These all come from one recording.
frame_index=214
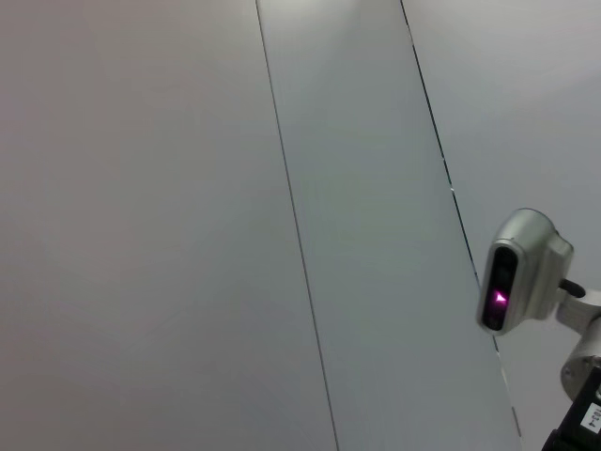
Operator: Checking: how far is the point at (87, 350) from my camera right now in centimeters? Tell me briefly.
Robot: It's roughly 39.0 cm from the lens.
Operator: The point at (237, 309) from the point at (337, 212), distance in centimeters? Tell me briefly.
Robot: roughly 20.1 cm
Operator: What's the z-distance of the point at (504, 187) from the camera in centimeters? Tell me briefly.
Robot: It's roughly 77.6 cm from the lens.
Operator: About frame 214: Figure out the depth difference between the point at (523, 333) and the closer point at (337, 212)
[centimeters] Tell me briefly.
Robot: It's 13.4 cm deeper.
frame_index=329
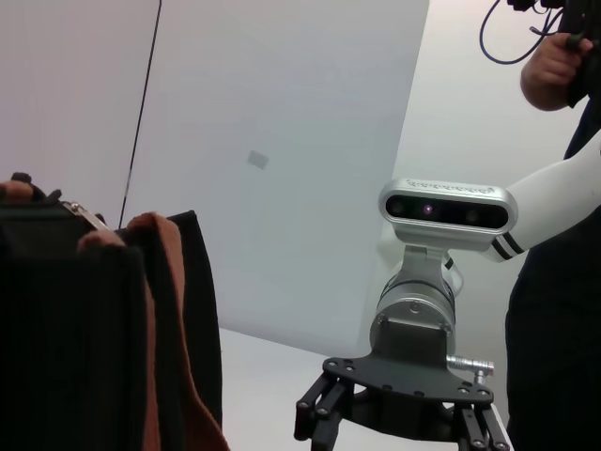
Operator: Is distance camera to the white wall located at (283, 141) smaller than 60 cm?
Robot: Nope.
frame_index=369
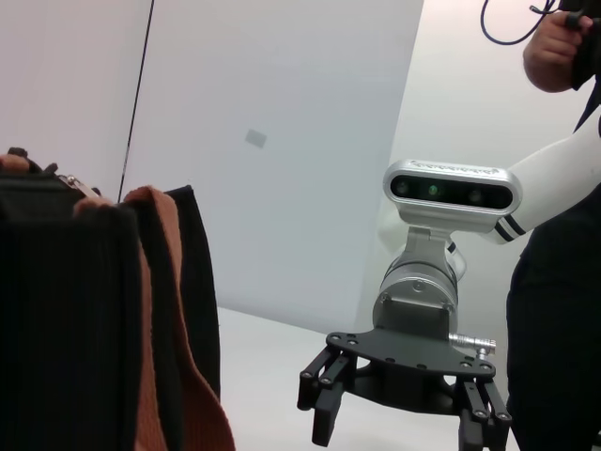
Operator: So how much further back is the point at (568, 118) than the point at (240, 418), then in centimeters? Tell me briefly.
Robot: Close to 105.9 cm.
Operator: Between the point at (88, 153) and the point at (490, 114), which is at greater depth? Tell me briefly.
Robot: The point at (490, 114) is the farther one.
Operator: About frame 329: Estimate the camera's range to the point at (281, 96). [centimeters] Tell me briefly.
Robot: It's 84.7 cm away.
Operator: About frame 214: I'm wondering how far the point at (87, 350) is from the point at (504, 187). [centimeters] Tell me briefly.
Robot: Straight line: 58.9 cm.
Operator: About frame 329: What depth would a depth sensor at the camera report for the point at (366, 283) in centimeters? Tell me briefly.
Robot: That's 84.9 cm.
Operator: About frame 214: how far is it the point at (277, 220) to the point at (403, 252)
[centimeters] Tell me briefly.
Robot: Estimated: 21.0 cm.
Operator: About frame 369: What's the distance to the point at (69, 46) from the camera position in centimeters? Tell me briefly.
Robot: Somewhere near 68.9 cm.
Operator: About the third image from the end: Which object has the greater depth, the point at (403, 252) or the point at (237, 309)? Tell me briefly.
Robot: The farther one is the point at (403, 252).
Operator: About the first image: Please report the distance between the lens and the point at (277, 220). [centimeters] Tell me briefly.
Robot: 56.5 cm or so.
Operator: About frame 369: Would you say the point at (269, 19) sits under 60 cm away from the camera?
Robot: Nope.
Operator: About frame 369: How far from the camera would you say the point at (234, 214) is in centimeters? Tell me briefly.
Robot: Close to 86.3 cm.
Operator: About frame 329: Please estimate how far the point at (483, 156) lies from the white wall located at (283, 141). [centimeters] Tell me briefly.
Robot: Best guess: 94.3 cm.
